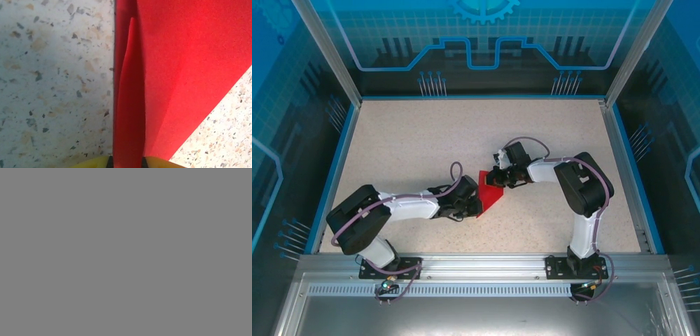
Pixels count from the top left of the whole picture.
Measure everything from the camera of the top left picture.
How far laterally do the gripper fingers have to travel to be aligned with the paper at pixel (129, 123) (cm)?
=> right 0.1 cm
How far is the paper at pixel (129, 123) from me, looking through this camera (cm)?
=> 9.9 cm
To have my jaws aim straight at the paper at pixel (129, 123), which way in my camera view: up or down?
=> up
